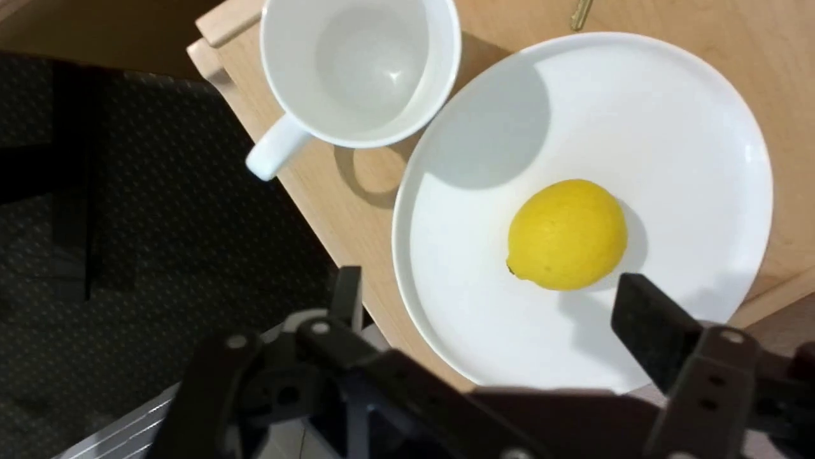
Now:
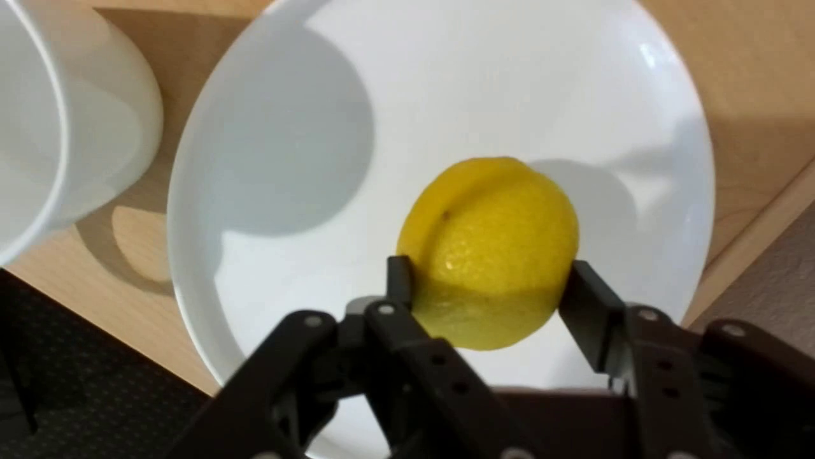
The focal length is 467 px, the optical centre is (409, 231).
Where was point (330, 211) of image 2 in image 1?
[498, 185]
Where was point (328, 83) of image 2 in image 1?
[530, 103]
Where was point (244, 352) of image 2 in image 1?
[412, 258]
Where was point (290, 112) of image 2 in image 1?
[500, 114]
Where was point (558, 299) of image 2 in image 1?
moved
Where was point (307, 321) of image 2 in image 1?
on the gripper
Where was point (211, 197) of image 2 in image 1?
[435, 152]
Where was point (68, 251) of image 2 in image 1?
[326, 157]
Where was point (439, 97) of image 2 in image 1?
[595, 134]
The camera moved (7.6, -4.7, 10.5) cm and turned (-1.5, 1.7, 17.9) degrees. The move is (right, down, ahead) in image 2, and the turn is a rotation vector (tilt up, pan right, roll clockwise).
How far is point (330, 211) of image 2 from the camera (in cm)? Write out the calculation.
Same point in image 1: (498, 185)
Lens distortion: small
Without the rotation = (498, 185) rotated by (1.5, -1.7, -17.9) degrees = (464, 150)
Shift in x = 464 - 330 = 134 px
Pixels from centre = 464 - 409 = 55 px
Depth = (focal length · move right - pixels from centre · move ahead) / shift = (467 · 7.6 - 55 · 10.5) / 134 = (3549.2 - 577.5) / 134 = 2971.7 / 134 = 22.2 cm
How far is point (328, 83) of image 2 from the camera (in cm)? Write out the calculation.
Same point in image 1: (530, 103)
Lens distortion: small
Without the rotation = (530, 103) rotated by (1.5, -1.7, -17.9) degrees = (469, 62)
Shift in x = 469 - 328 = 141 px
Pixels from centre = 469 - 409 = 60 px
Depth = (focal length · move right - pixels from centre · move ahead) / shift = (467 · 7.6 - 60 · 10.5) / 141 = (3549.2 - 630) / 141 = 2919.2 / 141 = 20.7 cm
